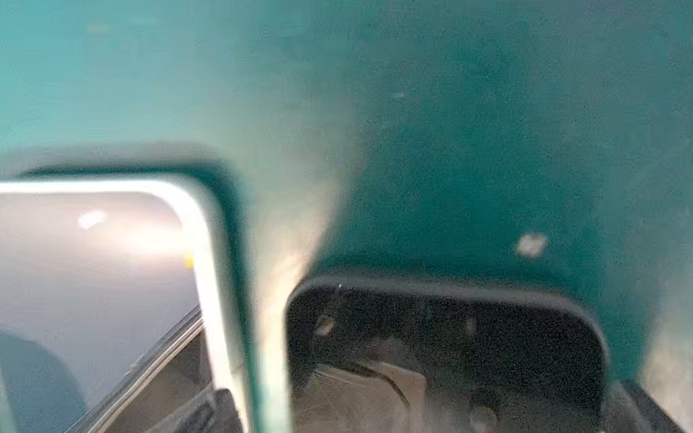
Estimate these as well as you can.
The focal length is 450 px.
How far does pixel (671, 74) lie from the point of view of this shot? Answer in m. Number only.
0.081
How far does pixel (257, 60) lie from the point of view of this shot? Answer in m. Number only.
0.107
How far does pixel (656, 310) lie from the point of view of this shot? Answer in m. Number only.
0.095
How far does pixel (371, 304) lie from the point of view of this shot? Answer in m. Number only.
0.109
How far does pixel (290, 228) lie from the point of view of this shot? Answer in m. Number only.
0.117
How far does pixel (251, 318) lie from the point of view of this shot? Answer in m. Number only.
0.128
